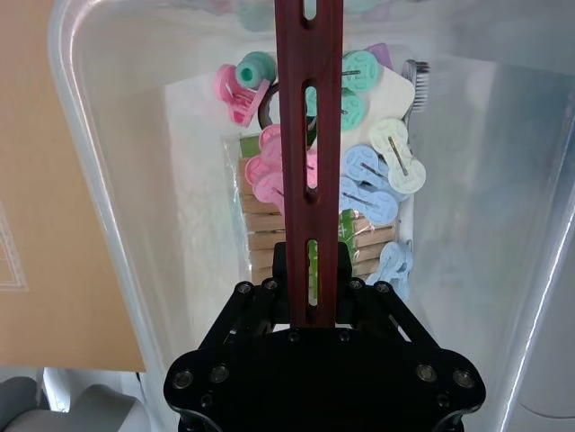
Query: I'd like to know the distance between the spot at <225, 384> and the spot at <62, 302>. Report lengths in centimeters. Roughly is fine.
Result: 47 centimeters
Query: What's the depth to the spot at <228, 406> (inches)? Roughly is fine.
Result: 4 inches
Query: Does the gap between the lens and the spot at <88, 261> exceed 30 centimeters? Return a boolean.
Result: true
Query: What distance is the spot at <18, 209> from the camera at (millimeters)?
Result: 424 millimeters
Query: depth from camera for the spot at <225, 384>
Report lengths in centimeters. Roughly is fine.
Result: 10 centimeters
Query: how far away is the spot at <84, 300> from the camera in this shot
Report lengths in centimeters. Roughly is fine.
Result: 47 centimeters
